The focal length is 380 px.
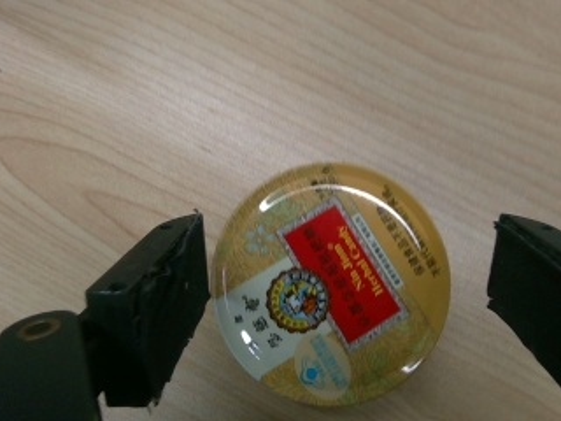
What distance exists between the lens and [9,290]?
13.8cm

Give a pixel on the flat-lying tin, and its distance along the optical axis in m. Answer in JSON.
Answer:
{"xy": [332, 285], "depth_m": 0.098}

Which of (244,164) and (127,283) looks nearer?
(127,283)

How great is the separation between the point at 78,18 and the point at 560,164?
19.4cm

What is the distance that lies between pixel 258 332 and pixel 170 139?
0.082 m

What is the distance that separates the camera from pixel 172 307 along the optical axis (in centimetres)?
7.6

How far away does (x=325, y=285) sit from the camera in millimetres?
98

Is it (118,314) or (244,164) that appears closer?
(118,314)

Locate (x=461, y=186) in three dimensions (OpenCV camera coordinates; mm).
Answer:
(69, -9, 138)

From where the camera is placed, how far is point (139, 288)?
0.218ft

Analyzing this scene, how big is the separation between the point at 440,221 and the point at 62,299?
13.6 cm

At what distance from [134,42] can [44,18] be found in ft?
0.114

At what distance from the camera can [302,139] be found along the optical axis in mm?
142

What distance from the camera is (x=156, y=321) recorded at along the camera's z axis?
0.070 meters

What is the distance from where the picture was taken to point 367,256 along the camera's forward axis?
97 mm

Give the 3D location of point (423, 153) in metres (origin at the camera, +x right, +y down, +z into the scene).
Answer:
(0.054, -0.022, 0.140)

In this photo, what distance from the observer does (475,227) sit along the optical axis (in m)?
0.136
